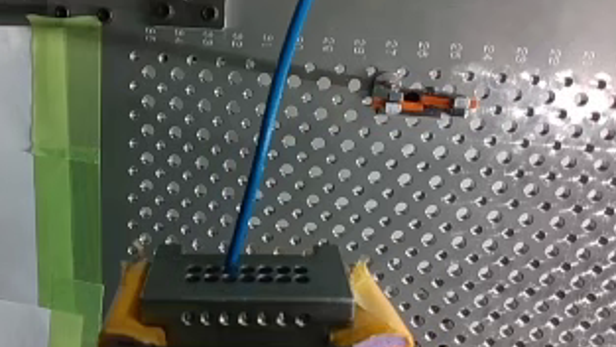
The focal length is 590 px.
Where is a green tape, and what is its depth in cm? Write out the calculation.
Position in the image: (65, 38)
Endpoints: (37, 209), (100, 208)
Size in pixels = sqrt((100 - 37)**2 + (209 - 208)**2) = 63 px
Real size ~ 4.8 cm
Distance from the camera = focal length * real size / size in pixels = 590 * 4.8 / 63 = 45.0 cm
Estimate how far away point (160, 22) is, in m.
0.395
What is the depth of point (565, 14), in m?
0.365
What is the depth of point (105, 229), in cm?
43.9
